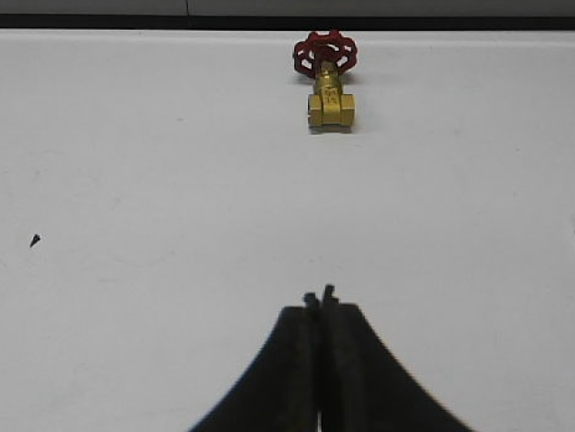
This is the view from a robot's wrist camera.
As far as I can tell, the point at (131, 251) is 0.388 m from the camera.
The camera is separated from the point at (459, 224) by 0.406 m.
In this image, the depth of the point at (532, 234) is roughly 0.401 m.
In this image, the depth of the point at (498, 218) is roughly 0.410 m.
